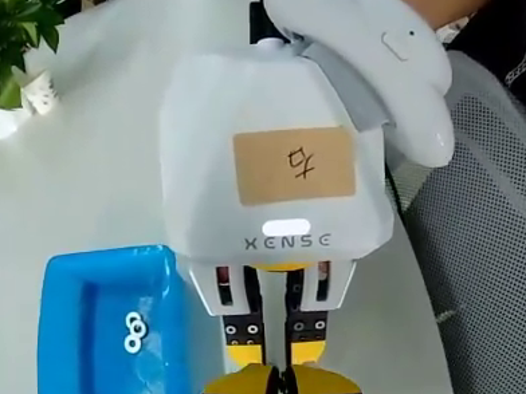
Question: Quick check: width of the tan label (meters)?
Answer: 0.014m

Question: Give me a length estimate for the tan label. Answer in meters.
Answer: 0.024m

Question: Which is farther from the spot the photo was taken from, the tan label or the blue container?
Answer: the blue container

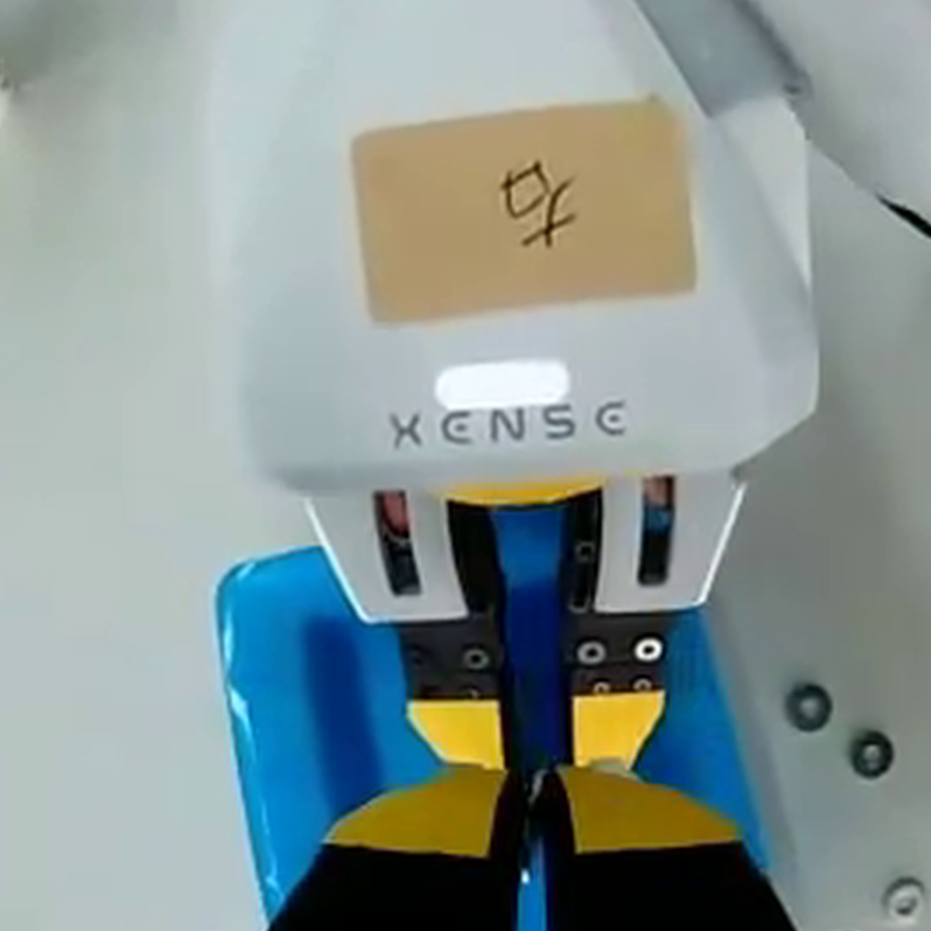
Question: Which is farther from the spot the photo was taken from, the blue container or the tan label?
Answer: the blue container

